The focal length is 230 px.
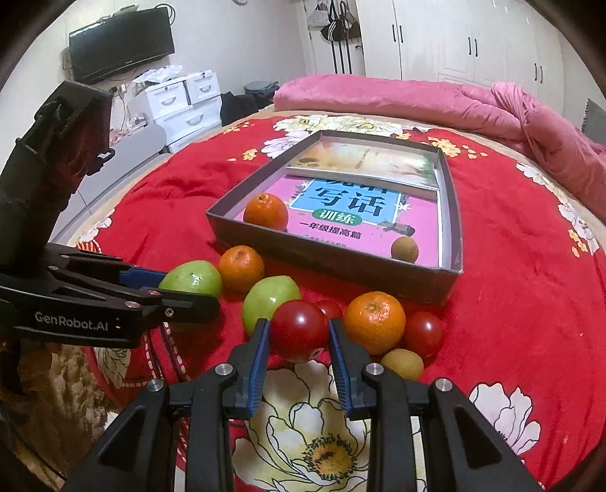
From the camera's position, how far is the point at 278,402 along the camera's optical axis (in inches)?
4.97

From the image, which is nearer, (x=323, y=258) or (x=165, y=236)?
(x=323, y=258)

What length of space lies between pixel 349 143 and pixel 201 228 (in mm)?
295

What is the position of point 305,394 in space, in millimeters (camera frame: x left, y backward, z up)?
(-3, -128, -81)

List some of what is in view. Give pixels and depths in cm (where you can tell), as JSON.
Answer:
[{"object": "red tomato", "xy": [299, 330], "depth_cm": 10.3}, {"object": "TV", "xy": [121, 44]}, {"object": "small brown fruit", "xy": [402, 363], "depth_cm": 11.7}, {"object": "pink quilt", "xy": [417, 100], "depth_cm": 52.5}]

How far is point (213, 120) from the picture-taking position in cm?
131.6

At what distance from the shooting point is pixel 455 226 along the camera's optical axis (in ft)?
0.56

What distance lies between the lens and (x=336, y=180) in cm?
28.5

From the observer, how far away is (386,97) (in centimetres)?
56.6

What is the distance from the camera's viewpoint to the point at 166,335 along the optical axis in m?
0.16

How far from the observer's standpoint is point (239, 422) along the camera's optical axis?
0.12 m

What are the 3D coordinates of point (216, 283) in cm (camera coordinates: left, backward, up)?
(5.8, -15.2, -1.3)

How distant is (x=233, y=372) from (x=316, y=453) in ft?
0.27

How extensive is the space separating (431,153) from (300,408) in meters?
0.40

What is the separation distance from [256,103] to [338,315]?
189.6cm

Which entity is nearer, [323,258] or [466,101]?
[323,258]

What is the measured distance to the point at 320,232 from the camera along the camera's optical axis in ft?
0.71

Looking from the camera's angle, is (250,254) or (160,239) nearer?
(250,254)
